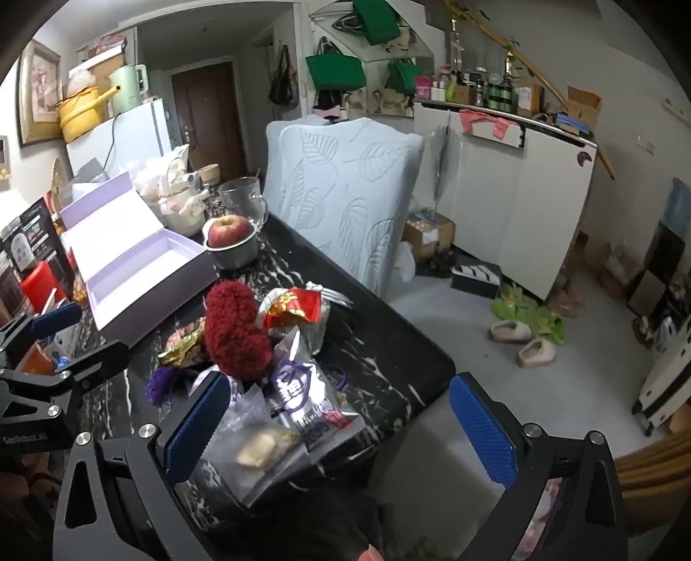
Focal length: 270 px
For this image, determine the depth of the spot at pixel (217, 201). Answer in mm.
Estimated at 729mm.

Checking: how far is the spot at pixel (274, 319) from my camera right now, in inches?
10.5in.

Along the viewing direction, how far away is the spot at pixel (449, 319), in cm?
I'd say 127.7cm.

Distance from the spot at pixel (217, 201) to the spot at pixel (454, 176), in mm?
Roughly 1333mm.

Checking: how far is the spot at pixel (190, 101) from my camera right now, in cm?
Around 250.8cm.

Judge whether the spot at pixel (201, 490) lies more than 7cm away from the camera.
yes

